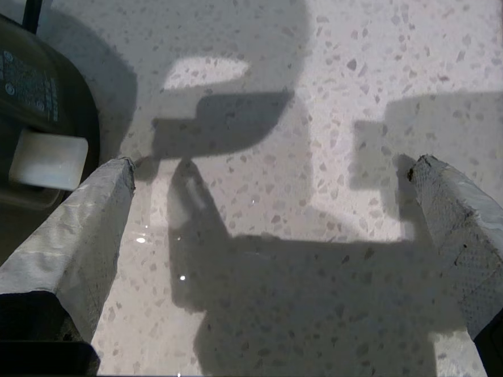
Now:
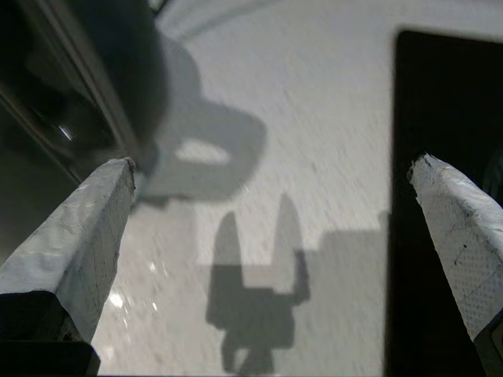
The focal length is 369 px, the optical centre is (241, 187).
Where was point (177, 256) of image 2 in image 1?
[144, 254]
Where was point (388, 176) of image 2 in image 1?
out of view
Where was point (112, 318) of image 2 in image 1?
hidden
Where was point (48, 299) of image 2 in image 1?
on the gripper
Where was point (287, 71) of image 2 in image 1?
out of view
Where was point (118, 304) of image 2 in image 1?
hidden
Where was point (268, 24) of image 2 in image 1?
out of view
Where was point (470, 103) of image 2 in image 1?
out of view
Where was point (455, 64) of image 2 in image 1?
out of view
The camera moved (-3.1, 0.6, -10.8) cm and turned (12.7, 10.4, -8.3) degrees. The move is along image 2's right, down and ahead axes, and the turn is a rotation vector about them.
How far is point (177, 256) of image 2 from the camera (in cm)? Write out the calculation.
Same point in image 1: (144, 254)
Lens distortion: small
Corrected for the turn = (144, 254) rotated by (-12.7, -10.4, 8.3) degrees = (42, 329)
Disparity in x = 42 - 177 = -135 px
Pixels from centre = 42 - 241 = -199 px
Depth = (focal length * move right - pixels from centre * move ahead) / disparity = (369 * (-3.1) - (-199) * (-10.8)) / (-135) = (-1143.9 - 2149.2) / (-135) = -3293.1 / (-135) = 24.4 cm
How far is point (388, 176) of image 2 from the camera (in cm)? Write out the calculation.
Same point in image 1: out of view, so can't triangulate
Depth ~ 26.3 cm
